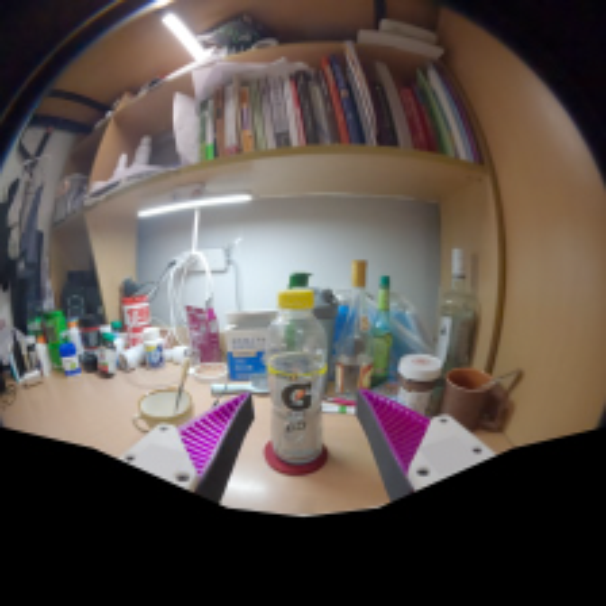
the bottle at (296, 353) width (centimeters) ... 5.7
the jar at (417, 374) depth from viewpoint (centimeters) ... 34.4
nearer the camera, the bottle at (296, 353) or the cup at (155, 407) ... bottle
